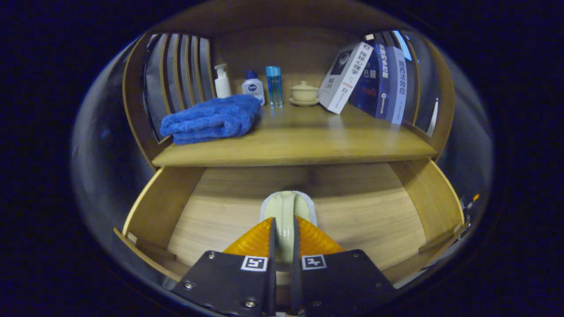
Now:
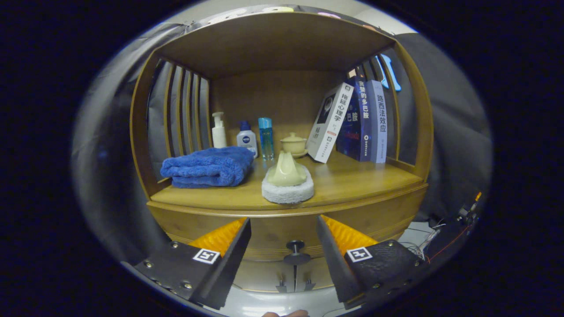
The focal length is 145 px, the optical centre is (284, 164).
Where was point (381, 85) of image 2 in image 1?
[402, 53]
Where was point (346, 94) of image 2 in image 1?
[364, 52]
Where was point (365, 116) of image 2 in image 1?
[385, 75]
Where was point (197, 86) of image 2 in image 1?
[196, 46]
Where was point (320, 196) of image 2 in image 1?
[332, 149]
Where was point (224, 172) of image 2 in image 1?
[229, 121]
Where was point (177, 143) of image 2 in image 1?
[177, 101]
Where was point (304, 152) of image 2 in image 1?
[315, 100]
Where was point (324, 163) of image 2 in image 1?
[337, 114]
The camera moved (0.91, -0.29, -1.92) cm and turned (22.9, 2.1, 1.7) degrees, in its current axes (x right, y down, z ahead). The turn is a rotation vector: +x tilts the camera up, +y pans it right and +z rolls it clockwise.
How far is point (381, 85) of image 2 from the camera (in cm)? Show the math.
Same point in image 1: (402, 53)
Lens distortion: too large to triangulate
Depth by eye ≈ 25.7 cm
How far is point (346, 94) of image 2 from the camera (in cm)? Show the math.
Same point in image 1: (364, 52)
Lens distortion: too large to triangulate
Depth by eye ≈ 30.5 cm
